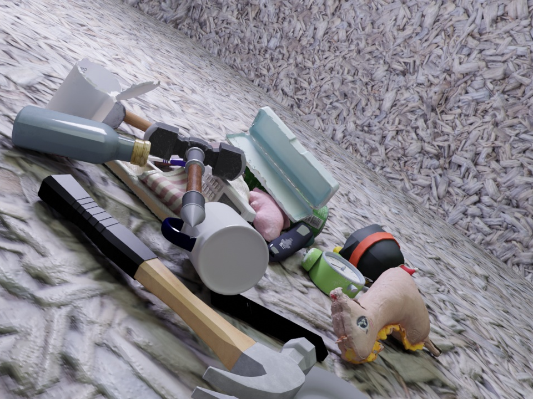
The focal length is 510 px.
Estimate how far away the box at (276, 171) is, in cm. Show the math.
Endpoints: (254, 119), (326, 205)
Actual size ≈ 19.0 cm
Size in the image = √((326 − 254)² + (205 − 119)²) = 112 px
Depth = focal length × actual size ÷ size in the image = 510 × 19.0 ÷ 112 = 86.5 cm
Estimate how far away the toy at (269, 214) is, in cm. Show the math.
Endpoints: (249, 192), (281, 232)
Actual size ≈ 8.4 cm
Size in the image = √((281 − 249)² + (232 − 192)²) = 51 px
Depth = focal length × actual size ÷ size in the image = 510 × 8.4 ÷ 51 = 84.0 cm
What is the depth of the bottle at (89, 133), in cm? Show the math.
Endpoints: (13, 124), (148, 157)
Actual size ≈ 17.5 cm
Size in the image = √((148 − 13)² + (157 − 124)²) = 139 px
Depth = focal length × actual size ÷ size in the image = 510 × 17.5 ÷ 139 = 64.2 cm
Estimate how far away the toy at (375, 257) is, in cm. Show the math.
Endpoints: (369, 225), (411, 274)
Actual size ≈ 11.5 cm
Size in the image = √((411 − 369)² + (274 − 225)²) = 65 px
Depth = focal length × actual size ÷ size in the image = 510 × 11.5 ÷ 65 = 90.2 cm
